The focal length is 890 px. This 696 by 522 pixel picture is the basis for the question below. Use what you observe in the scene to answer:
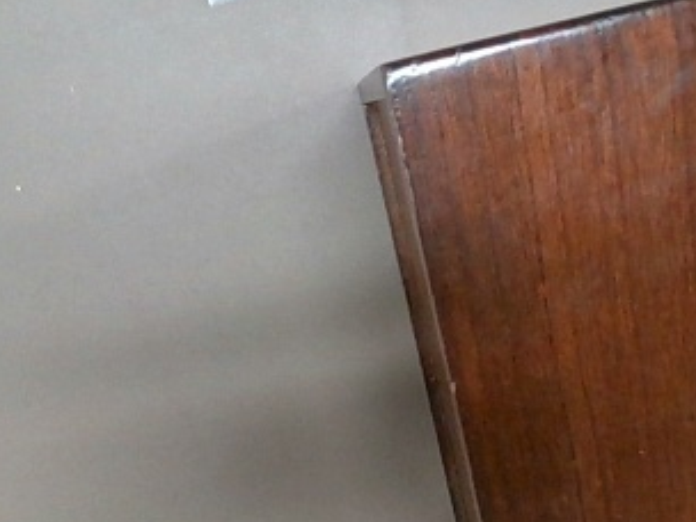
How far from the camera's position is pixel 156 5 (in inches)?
19.20

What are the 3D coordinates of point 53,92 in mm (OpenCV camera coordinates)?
(-165, -94, 492)

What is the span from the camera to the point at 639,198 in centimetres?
30.2

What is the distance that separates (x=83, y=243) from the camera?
506mm

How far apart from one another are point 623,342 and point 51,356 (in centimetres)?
34.0

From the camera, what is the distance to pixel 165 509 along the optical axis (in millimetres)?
531

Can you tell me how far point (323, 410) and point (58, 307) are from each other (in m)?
0.167

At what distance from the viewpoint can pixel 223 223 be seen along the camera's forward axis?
1.664 feet

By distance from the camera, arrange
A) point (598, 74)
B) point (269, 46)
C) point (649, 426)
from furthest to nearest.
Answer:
point (269, 46)
point (649, 426)
point (598, 74)

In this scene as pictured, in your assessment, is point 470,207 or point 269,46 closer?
point 470,207

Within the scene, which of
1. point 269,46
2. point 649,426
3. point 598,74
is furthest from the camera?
point 269,46

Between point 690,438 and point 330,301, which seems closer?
point 690,438

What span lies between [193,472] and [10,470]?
0.111 metres

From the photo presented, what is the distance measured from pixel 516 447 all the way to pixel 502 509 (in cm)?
2.4

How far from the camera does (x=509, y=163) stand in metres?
0.298

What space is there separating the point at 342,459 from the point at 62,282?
0.195 m

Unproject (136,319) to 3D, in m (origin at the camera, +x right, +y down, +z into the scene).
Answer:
(-0.124, 0.034, 0.514)

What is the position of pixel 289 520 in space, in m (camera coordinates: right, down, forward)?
(-0.036, 0.158, 0.535)

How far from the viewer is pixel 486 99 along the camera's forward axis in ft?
0.965

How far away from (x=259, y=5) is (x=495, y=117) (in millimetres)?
237

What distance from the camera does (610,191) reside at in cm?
30.1

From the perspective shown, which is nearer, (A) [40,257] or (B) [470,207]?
(B) [470,207]

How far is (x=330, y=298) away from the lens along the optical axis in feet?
1.692
